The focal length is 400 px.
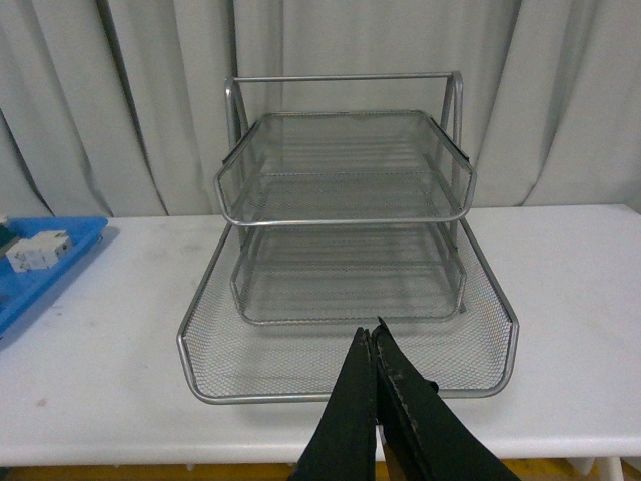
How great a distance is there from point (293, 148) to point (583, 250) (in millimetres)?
488

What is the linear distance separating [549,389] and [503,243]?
0.942ft

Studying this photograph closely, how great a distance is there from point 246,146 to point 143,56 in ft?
0.823

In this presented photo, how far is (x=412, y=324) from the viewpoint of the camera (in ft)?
1.588

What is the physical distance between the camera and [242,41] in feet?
1.918

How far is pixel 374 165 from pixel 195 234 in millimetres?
334

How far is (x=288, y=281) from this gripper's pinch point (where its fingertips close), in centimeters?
47.0

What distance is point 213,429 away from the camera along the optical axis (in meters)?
0.372

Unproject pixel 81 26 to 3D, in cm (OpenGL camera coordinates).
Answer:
(-34.6, 31.6, -57.1)

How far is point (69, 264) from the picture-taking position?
1.973 feet

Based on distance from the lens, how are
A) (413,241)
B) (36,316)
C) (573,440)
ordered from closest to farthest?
(573,440) < (36,316) < (413,241)

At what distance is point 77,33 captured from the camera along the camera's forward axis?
57.4 centimetres

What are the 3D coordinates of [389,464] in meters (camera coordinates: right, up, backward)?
(0.010, -0.033, -0.059)

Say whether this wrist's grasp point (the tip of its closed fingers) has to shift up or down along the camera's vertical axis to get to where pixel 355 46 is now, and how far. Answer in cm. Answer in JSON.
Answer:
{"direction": "up", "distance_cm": 32.1}

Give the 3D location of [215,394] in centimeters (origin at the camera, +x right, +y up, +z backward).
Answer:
(-7.9, -11.2, -29.9)

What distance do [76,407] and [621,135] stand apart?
0.849 m

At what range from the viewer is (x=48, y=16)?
1.833 feet

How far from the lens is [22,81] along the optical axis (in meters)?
0.622

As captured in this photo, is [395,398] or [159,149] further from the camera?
[159,149]

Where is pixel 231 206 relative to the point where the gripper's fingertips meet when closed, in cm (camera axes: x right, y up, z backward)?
(-9.9, 6.2, -30.9)

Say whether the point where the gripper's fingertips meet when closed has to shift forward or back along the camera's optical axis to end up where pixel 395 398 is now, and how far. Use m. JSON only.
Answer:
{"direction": "back", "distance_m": 0.029}

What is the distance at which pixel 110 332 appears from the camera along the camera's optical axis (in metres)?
0.494

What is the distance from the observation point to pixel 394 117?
0.652 meters

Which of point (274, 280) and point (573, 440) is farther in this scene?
point (274, 280)

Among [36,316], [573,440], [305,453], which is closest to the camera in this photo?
[305,453]

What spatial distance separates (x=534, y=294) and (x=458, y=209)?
225 mm

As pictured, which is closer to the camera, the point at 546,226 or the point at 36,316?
the point at 36,316
